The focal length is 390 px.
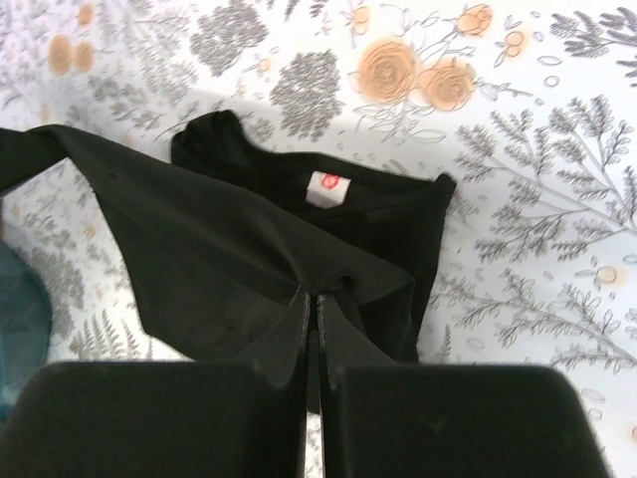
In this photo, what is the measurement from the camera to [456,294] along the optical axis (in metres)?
0.249

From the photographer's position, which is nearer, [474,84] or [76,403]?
[76,403]

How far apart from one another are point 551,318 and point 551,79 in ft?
0.442

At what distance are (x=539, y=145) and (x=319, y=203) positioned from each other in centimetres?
14.2

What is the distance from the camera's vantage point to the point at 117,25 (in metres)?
0.359

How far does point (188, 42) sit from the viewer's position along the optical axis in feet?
1.062

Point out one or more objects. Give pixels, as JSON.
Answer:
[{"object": "shirt", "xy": [219, 259]}]

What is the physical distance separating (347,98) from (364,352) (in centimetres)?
22.0

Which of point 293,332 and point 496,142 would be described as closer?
point 293,332

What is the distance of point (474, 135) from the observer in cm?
23.4

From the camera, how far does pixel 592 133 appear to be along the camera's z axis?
20.7 cm

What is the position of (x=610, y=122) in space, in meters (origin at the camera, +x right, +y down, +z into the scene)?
(0.153, -0.063, 0.203)

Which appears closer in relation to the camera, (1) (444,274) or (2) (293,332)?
(2) (293,332)

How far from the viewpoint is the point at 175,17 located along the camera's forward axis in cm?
32.7

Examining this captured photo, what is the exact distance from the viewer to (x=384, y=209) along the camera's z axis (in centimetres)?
26.0

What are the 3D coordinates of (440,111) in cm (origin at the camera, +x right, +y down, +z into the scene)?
(7.5, -8.2, 24.1)

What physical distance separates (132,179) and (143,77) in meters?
0.213

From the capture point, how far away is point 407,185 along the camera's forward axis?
0.253 metres
